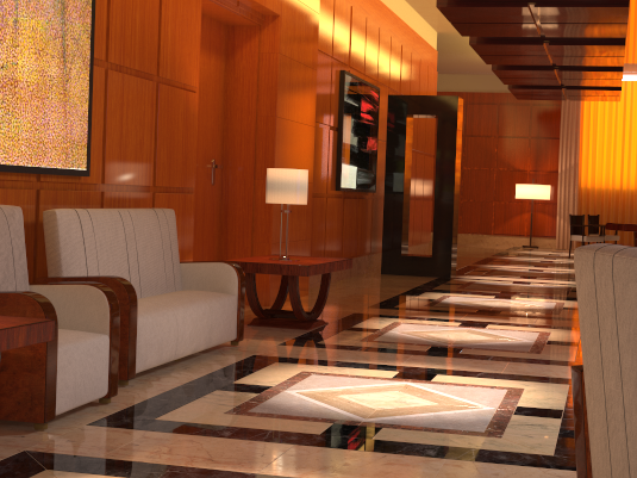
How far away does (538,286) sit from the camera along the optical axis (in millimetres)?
13525

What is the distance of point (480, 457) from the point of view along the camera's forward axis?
443 centimetres

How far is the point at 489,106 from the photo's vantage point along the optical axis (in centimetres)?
2566

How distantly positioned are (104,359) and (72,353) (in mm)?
321

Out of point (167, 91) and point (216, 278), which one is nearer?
point (216, 278)

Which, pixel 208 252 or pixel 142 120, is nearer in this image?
pixel 142 120

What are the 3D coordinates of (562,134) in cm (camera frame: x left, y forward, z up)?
(-587, 2506, 252)

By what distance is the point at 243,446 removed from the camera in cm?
450

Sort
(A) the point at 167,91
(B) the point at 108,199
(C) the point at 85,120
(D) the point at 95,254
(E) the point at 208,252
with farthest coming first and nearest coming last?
1. (E) the point at 208,252
2. (A) the point at 167,91
3. (B) the point at 108,199
4. (C) the point at 85,120
5. (D) the point at 95,254

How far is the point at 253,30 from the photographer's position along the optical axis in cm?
996

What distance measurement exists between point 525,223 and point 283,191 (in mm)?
17963

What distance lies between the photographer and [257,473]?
4.07 metres

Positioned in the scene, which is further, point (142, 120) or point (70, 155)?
point (142, 120)

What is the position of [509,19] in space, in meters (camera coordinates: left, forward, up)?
(-2.31, 12.63, 2.65)

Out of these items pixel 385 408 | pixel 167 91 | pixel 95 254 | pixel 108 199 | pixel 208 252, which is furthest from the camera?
pixel 208 252

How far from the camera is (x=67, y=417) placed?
4960 millimetres

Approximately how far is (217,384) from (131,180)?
205 cm

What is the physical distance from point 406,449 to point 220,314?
267 cm

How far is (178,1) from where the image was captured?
8.00 meters

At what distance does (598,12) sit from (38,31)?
7667 mm

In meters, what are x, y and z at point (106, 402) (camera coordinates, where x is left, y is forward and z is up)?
(1.04, 5.27, -0.80)

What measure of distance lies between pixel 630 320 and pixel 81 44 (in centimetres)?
459

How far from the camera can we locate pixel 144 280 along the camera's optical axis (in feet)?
22.3
